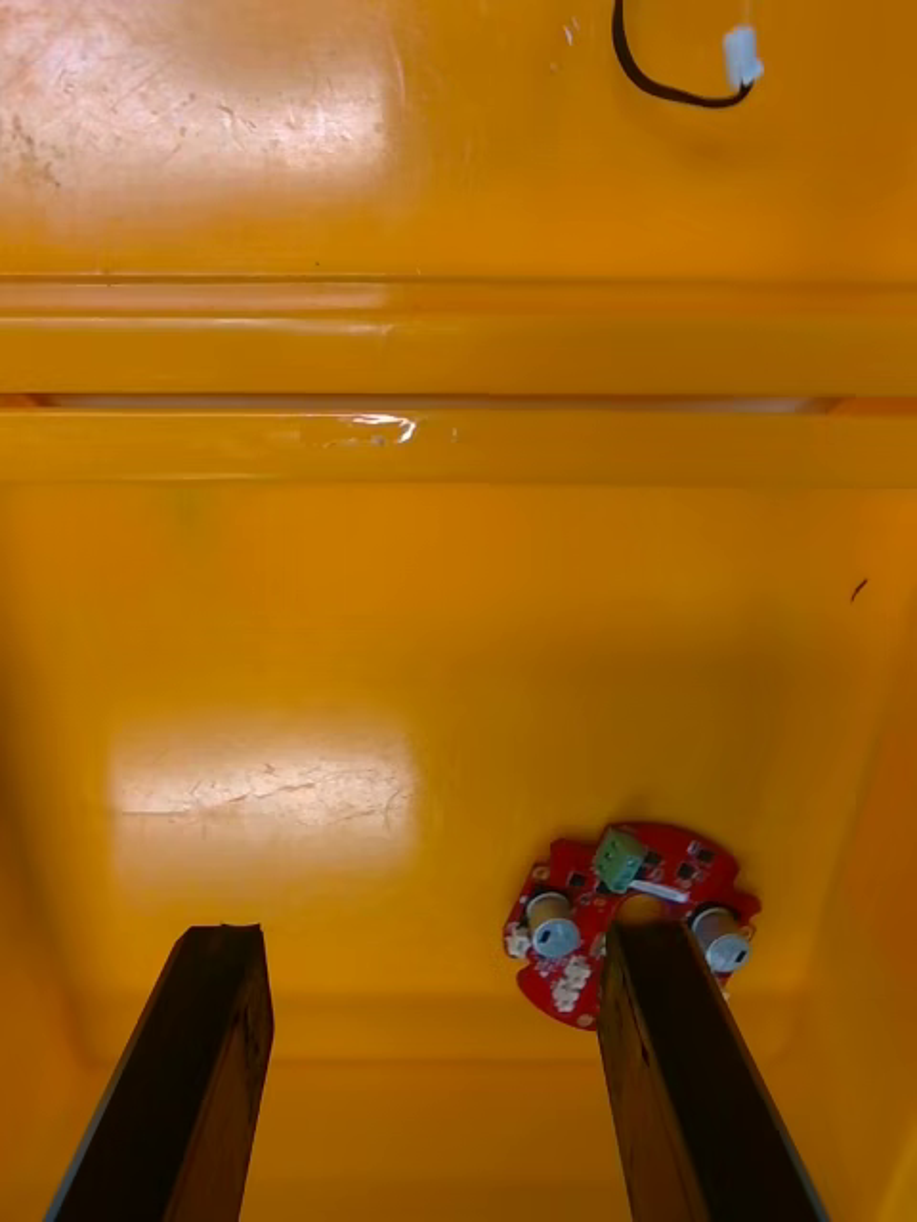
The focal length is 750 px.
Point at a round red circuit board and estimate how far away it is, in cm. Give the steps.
Location: (682, 871)
Opposite edges: (525, 963), (721, 848)
Span in the image = √((721 - 525)² + (963 - 848)²) = 227 px
Physical span ≈ 8.3 cm
Distance from the camera = focal length · physical span / span in the image = 750 · 8.3 / 227 = 27.4 cm
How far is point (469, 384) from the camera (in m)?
0.145
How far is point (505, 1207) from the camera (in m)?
0.286
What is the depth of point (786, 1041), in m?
0.311
